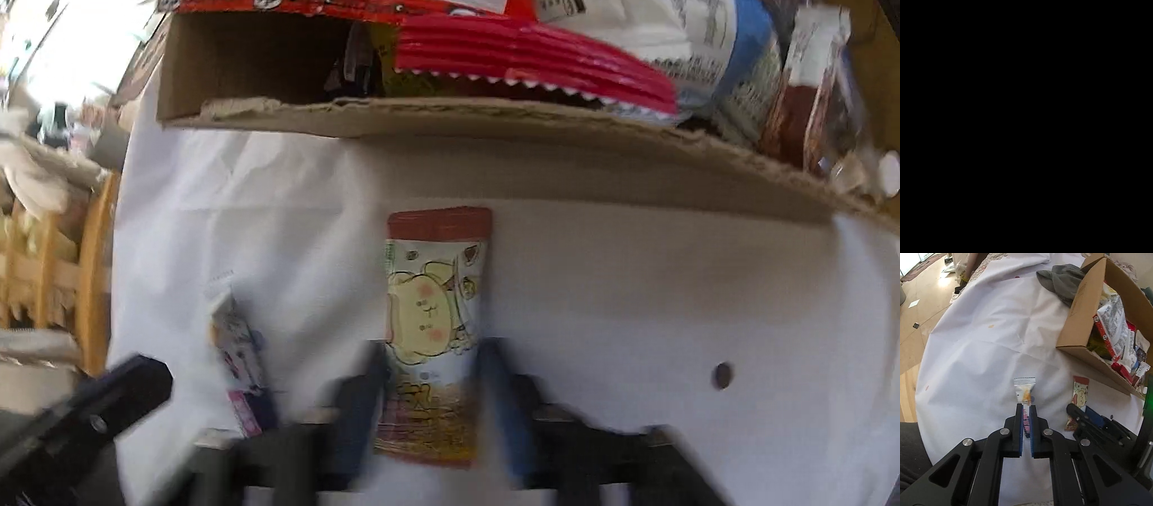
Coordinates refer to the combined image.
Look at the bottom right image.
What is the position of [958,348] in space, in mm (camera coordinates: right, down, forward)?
(-104, -48, 159)

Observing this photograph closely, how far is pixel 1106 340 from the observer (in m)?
0.123

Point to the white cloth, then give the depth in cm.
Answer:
(989, 346), 16.6 cm

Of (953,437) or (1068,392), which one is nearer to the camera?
(953,437)

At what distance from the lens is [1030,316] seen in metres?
0.195

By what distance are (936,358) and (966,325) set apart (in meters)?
0.076

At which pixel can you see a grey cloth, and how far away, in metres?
[1061,280], 0.190 metres

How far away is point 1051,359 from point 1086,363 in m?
0.070

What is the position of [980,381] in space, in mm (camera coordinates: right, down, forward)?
(-63, 2, 157)

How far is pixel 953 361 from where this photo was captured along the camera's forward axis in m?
0.150

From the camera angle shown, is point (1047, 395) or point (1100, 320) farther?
point (1047, 395)

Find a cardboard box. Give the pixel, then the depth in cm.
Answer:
(1075, 317), 15.3 cm

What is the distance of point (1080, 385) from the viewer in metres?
0.189

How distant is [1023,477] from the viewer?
0.423 feet

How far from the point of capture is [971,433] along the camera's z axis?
0.139m

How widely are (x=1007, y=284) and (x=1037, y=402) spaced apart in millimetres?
236

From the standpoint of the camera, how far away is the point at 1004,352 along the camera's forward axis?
169 millimetres

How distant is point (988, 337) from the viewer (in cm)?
16.9

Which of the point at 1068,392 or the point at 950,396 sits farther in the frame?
the point at 1068,392

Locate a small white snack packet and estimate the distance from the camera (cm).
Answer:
(1025, 391), 16.4 cm

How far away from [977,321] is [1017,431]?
0.188 metres
